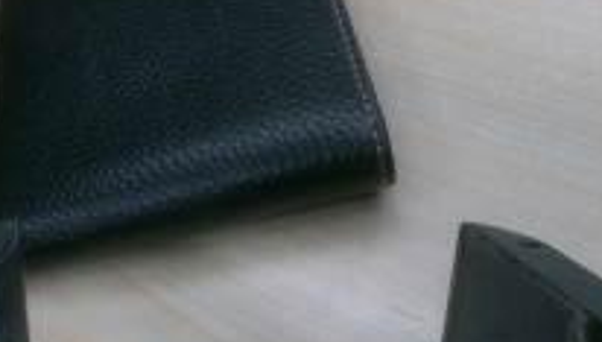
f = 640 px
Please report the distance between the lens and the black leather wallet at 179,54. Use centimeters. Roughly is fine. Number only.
16
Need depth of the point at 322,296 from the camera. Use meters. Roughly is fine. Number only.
0.14
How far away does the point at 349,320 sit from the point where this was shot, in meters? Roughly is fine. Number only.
0.13
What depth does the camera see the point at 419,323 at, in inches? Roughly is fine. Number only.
5
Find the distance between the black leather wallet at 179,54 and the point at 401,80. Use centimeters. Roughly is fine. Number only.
5
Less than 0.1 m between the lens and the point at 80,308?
no
